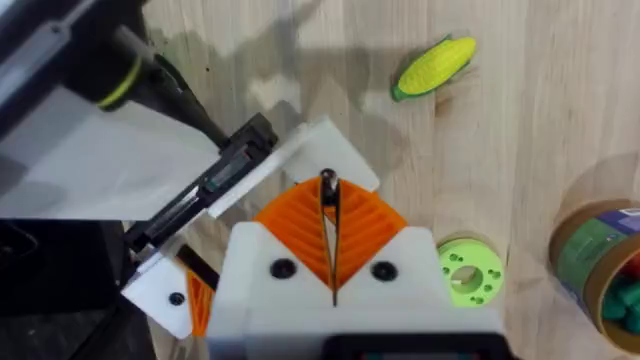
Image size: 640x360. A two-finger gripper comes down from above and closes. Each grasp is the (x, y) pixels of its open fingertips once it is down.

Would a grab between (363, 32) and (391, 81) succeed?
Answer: No

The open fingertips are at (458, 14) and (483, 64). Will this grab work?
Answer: No

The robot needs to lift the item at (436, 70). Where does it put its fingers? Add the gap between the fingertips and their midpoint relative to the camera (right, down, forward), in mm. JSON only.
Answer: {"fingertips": [[416, 44], [443, 91]], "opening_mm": 55, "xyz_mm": [107, -108, 370]}

